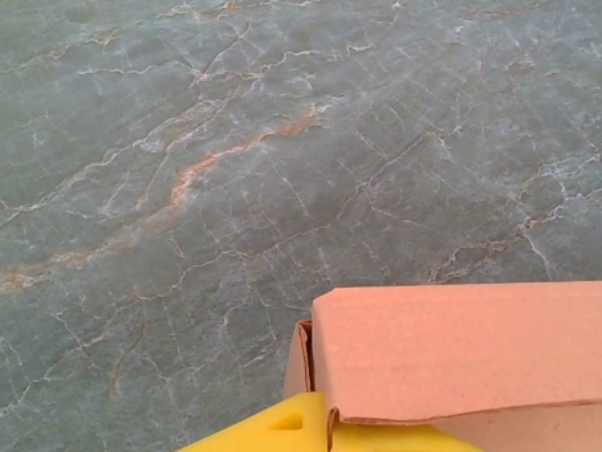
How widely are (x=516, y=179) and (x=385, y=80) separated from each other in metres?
0.084

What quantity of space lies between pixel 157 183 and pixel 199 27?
3.85 inches

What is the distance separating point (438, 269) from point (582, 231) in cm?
7.7

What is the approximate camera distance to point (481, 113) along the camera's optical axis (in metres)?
0.267

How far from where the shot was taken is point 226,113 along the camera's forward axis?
25.3 cm

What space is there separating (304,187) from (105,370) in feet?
0.364

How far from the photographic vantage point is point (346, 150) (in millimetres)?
249

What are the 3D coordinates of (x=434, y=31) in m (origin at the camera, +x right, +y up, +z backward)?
(0.076, 0.110, -0.292)

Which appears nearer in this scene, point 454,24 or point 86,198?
point 86,198

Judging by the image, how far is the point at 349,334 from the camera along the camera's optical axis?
0.091m

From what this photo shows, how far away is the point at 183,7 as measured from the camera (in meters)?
0.283

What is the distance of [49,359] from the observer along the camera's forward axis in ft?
0.638

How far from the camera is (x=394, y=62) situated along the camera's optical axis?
0.278 meters

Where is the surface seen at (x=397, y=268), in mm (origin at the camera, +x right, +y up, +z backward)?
(41, -18, -223)

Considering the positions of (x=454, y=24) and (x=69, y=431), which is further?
(x=454, y=24)

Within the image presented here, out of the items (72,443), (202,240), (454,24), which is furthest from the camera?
(454,24)

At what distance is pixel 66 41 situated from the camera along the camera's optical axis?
0.265 metres

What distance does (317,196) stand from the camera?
0.773ft

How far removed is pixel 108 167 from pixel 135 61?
6.3 centimetres

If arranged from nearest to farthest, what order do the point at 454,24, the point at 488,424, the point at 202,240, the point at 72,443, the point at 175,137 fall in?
1. the point at 488,424
2. the point at 72,443
3. the point at 202,240
4. the point at 175,137
5. the point at 454,24

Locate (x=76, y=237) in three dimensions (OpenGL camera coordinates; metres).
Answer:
(-0.092, -0.005, -0.217)

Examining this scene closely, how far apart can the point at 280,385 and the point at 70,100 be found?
16.4 centimetres

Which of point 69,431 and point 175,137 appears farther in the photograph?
point 175,137
